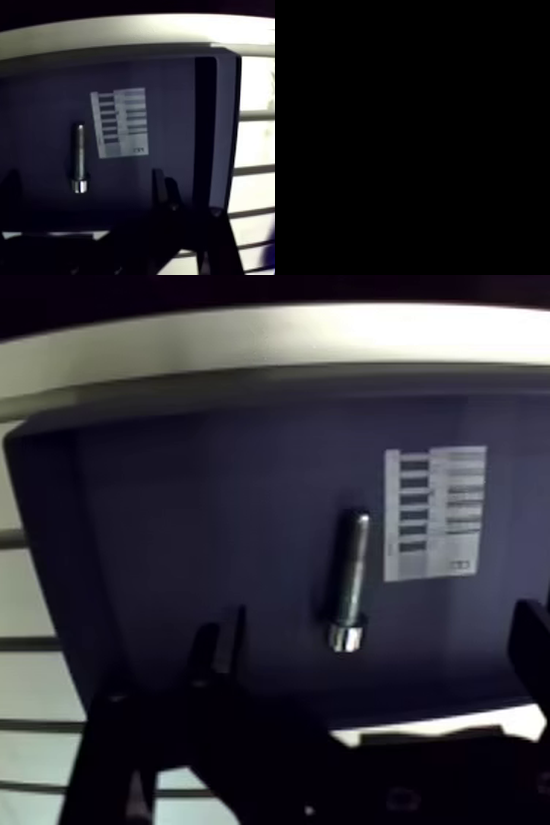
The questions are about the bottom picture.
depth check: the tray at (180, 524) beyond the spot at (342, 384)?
Yes.
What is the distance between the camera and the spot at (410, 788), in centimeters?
8.2
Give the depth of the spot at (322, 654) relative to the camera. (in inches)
8.6
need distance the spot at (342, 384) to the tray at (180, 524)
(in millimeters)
74
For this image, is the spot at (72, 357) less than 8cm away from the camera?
No.
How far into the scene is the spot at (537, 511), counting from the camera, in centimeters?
19.1
